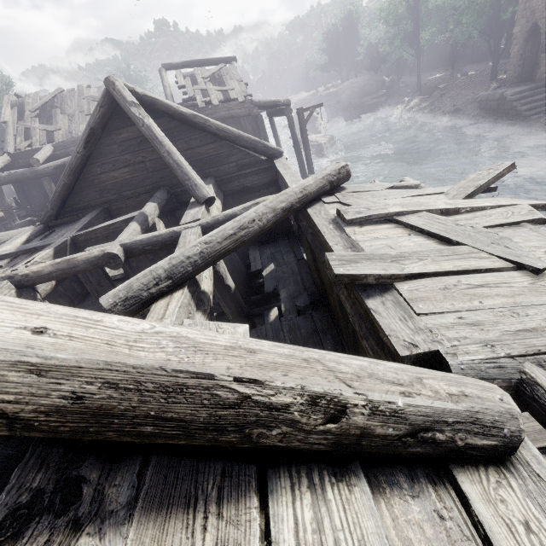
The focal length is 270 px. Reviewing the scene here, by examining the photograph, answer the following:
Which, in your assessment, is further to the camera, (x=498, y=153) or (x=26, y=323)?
(x=498, y=153)

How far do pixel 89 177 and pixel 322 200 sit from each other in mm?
8332

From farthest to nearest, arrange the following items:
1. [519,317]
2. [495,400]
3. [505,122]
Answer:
1. [505,122]
2. [519,317]
3. [495,400]

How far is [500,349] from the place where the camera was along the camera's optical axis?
6.62 ft

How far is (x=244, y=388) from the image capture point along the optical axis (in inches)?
40.8

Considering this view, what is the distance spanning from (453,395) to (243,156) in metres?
9.22

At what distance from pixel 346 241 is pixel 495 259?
5.38 feet

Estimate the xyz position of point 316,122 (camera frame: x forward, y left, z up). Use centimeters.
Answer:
(3891, -614, 2146)

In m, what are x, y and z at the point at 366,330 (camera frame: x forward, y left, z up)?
(2.94, -1.01, -0.62)

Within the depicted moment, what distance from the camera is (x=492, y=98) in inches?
883

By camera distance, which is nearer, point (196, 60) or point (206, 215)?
point (206, 215)

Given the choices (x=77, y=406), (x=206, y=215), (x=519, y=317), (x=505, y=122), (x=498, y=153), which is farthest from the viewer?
(x=505, y=122)

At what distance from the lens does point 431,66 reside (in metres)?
50.2

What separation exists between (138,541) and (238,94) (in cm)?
1963

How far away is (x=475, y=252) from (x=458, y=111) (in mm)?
31211

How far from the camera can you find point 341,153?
95.5ft

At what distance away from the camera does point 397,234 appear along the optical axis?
3.72 m

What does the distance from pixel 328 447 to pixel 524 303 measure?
239 centimetres

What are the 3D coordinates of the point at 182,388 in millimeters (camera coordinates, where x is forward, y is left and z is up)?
(964, 318, -408)

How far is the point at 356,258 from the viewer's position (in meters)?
3.00

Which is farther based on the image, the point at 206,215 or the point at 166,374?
the point at 206,215

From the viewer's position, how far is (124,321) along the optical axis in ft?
3.53

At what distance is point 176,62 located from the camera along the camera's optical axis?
18.3m
